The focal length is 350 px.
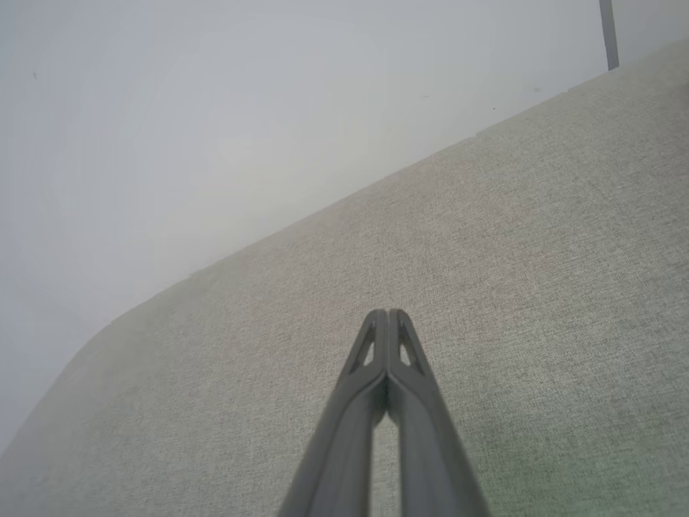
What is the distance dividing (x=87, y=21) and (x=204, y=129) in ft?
0.543

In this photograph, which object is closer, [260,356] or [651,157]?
[651,157]

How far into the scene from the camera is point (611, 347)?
138 mm

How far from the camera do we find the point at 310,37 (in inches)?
17.79

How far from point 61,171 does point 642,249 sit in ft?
2.267

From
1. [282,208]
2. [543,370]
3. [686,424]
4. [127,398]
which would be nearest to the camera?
[686,424]

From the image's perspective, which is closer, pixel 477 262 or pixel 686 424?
pixel 686 424

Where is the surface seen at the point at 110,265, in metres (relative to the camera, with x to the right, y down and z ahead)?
(-0.404, 0.012, 0.649)

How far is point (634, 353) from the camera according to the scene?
131mm

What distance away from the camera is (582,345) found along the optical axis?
146 mm

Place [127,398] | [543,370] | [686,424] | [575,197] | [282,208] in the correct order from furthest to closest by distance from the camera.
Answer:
1. [282,208]
2. [127,398]
3. [575,197]
4. [543,370]
5. [686,424]

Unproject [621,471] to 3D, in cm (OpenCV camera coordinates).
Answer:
(9.7, 7.6, 11.2)

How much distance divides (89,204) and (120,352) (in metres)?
0.257

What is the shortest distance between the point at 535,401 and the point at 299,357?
0.491 ft

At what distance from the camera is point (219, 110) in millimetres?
499

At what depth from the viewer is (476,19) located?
442 millimetres

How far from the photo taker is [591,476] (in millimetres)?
116

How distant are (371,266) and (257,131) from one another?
343 mm

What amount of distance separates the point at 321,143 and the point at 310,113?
46 mm

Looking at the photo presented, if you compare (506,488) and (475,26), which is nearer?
(506,488)

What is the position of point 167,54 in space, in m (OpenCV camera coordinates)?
(-0.217, -0.252, 0.450)

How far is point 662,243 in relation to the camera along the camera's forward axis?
6.02 inches

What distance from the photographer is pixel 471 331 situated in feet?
0.597
